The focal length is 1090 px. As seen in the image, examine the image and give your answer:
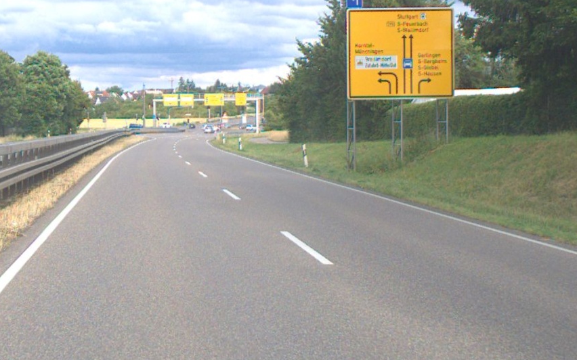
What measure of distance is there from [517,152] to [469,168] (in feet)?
7.15

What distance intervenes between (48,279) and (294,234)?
5.86 meters

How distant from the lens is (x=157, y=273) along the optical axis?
38.0 ft

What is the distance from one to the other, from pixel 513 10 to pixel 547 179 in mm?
18369

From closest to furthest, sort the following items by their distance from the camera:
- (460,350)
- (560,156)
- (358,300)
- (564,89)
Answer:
1. (460,350)
2. (358,300)
3. (560,156)
4. (564,89)

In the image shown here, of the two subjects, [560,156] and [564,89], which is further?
[564,89]

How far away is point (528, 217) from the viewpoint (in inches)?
848

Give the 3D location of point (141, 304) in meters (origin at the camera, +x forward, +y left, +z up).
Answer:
(9.51, 1.28, -1.04)

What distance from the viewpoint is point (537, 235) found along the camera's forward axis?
1728cm

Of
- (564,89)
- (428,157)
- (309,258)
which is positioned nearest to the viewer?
(309,258)

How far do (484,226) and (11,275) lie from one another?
375 inches

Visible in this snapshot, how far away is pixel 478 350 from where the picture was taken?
7891 millimetres

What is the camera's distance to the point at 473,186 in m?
30.7

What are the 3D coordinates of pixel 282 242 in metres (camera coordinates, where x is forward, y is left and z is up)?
(15.18, 0.10, -0.82)

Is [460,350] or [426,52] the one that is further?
[426,52]

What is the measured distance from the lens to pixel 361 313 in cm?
941

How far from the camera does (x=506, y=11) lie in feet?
147

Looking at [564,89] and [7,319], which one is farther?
[564,89]

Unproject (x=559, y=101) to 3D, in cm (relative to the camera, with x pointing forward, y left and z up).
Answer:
(4509, -1076, 300)

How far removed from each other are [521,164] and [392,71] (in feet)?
38.2

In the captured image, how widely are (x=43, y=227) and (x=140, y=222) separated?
1.74 meters

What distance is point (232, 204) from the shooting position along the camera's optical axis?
22816 mm

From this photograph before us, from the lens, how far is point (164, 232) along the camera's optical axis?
16.4m
